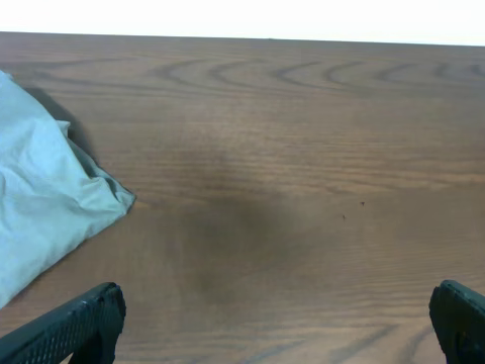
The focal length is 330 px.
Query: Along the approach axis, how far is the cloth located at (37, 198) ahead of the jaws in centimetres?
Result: about 24.0 cm
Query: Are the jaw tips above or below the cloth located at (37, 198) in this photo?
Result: below
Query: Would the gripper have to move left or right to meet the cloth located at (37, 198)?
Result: left
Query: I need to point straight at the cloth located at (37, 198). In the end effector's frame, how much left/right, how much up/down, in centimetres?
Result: 26.4 cm left and 10.0 cm down
